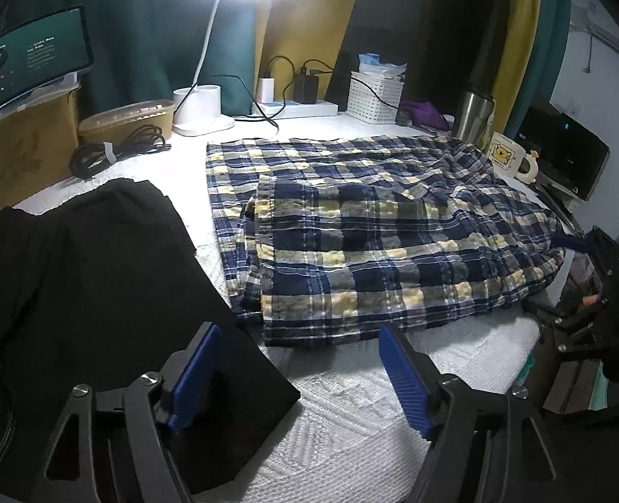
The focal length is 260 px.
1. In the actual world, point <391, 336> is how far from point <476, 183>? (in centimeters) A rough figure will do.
35
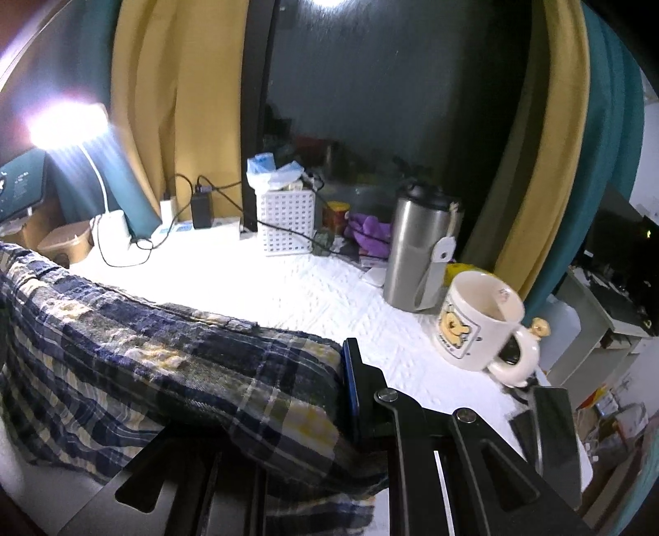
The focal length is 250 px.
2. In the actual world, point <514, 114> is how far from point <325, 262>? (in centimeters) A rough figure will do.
59
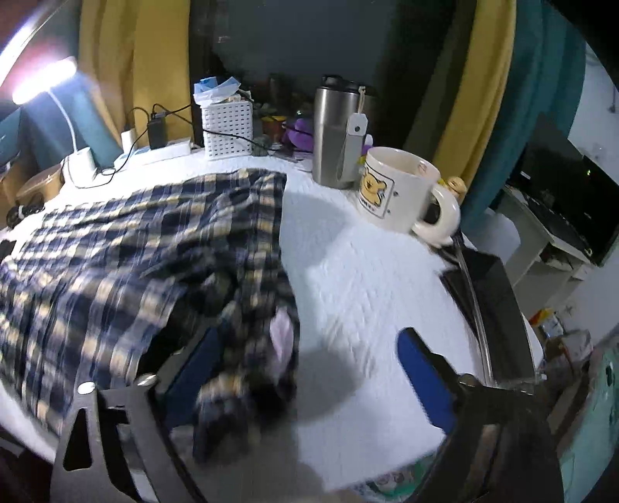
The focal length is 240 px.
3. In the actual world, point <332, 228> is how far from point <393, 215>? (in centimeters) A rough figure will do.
8
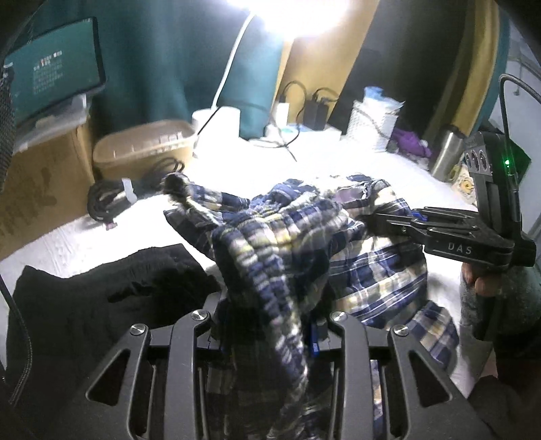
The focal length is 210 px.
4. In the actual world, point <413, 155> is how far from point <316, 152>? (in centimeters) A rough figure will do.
36
